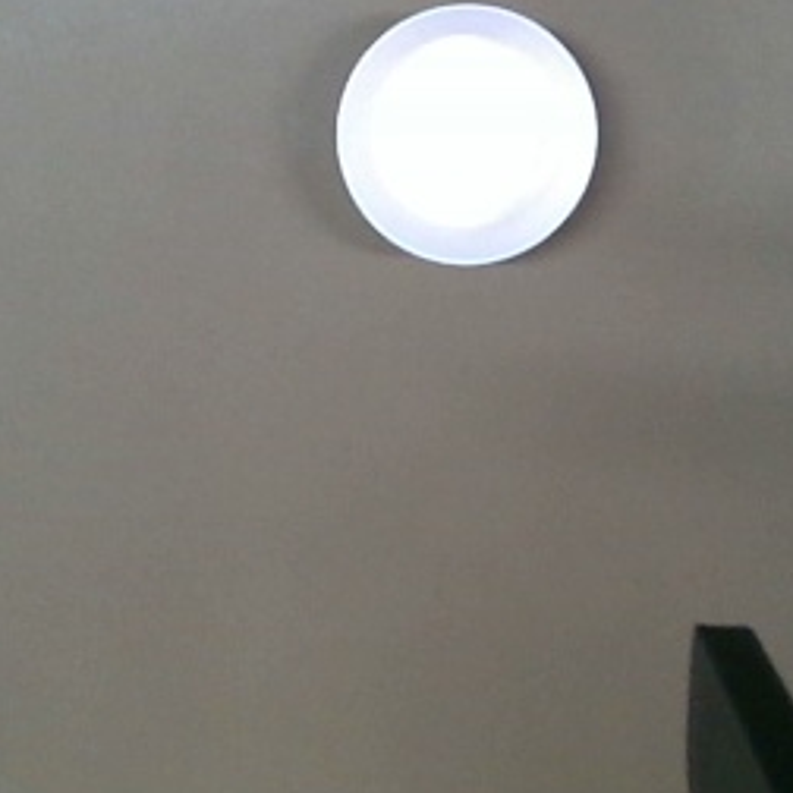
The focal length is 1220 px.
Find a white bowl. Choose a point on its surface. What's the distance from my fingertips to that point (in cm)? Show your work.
Where the fingertips would meet: at (332, 695), depth: about 16.4 cm
White bowl: at (467, 140), depth: about 59.9 cm
Ahead = object depth - fingertip depth = 59.9 - 16.4 = 43.5 cm
Right of the fingertips: about 3.9 cm
Down from the fingertips: about -10.8 cm
Distance = sqrt(ahead^2 + right^2 + down^2) = sqrt(43.5^2 + 3.9^2 + (-10.8)^2) = 45.0 cm
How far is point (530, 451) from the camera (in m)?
0.623
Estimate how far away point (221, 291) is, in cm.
61.9
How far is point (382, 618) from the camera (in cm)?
63.7
